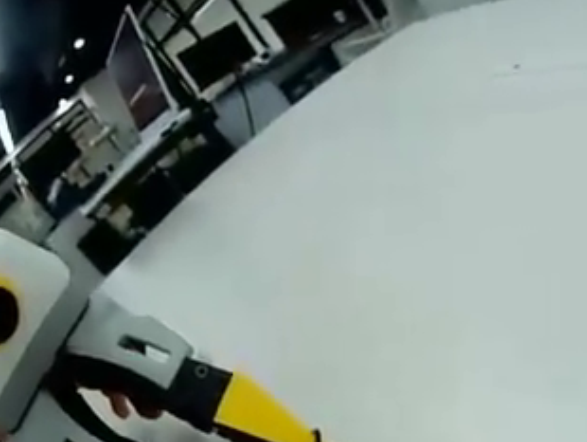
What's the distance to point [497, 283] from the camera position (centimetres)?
17 centimetres
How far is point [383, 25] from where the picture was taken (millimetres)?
2110 millimetres
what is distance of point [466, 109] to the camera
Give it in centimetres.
36 centimetres
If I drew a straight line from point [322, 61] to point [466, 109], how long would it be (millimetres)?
1987 millimetres
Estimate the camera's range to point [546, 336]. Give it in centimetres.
14 centimetres
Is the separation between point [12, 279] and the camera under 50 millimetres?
no
